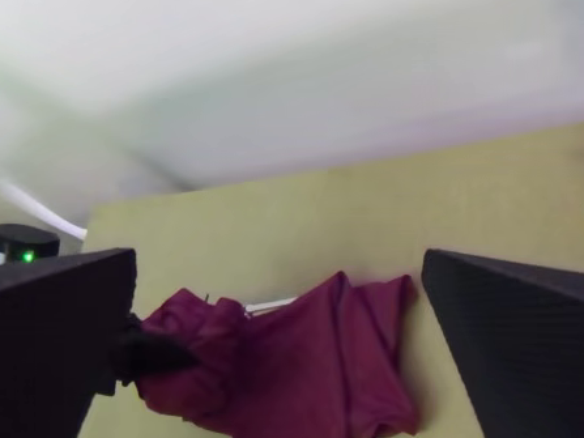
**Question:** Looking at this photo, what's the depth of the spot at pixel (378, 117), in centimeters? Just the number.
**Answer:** 62.8

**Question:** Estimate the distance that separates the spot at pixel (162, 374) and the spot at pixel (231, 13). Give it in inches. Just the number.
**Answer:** 15.9

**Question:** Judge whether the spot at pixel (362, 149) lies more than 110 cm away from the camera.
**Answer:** No.

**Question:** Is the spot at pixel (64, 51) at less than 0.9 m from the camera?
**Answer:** Yes.

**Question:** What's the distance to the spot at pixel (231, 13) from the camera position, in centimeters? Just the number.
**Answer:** 48.3

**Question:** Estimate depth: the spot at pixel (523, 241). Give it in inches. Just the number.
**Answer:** 16.5

